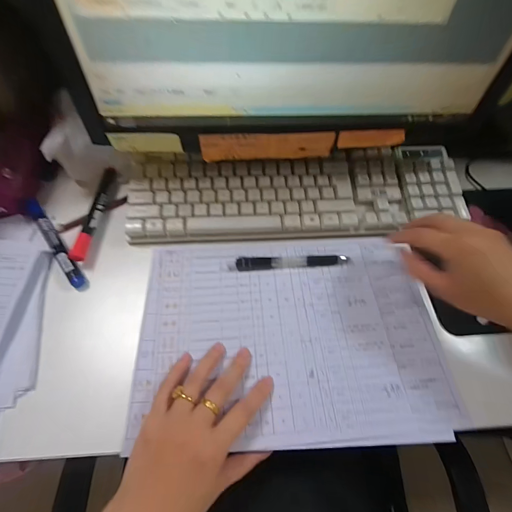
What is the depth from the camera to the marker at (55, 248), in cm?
33.1
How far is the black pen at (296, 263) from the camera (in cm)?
34.0
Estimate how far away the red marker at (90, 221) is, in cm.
35.3
